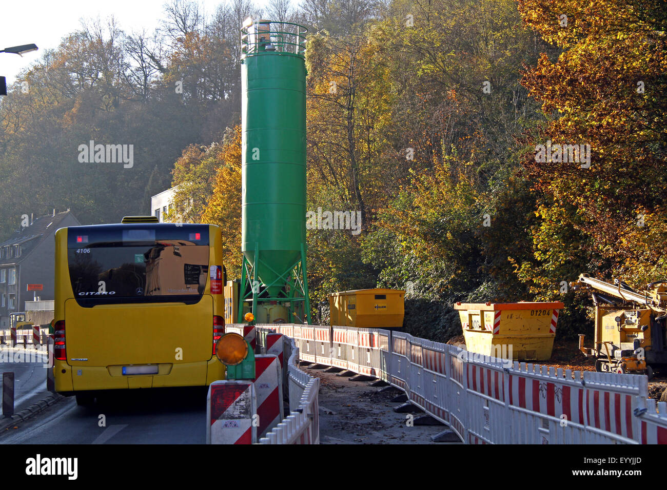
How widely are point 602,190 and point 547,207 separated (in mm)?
3570

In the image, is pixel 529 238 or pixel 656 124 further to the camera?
pixel 529 238

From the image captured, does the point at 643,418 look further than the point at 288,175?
No

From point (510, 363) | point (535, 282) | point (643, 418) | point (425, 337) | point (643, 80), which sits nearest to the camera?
point (643, 418)

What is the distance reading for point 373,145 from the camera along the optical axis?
42188 mm

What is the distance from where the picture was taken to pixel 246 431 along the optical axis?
636 centimetres

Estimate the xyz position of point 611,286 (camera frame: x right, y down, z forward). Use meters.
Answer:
(6.60, 0.99, 16.55)

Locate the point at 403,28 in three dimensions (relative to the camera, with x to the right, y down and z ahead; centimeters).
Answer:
(434, -1341, 4319)

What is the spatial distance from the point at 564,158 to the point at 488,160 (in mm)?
13537

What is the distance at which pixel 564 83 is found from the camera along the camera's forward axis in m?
19.2

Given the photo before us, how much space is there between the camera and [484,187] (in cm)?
3086

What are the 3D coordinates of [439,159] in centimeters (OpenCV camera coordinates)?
(544, -439, 3578)

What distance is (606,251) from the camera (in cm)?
1930

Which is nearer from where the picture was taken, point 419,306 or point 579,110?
point 579,110

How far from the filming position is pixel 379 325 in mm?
23703

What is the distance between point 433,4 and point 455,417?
133 ft

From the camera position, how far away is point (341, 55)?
4153cm

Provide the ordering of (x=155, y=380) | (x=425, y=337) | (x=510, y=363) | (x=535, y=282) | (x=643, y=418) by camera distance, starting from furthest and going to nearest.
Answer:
(x=425, y=337) → (x=535, y=282) → (x=155, y=380) → (x=510, y=363) → (x=643, y=418)

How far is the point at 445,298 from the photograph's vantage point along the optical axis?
88.5 feet

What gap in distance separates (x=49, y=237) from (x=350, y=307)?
6120 cm

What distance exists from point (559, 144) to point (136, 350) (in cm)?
1428

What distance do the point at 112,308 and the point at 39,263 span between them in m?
73.0

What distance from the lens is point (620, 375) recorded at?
541 centimetres
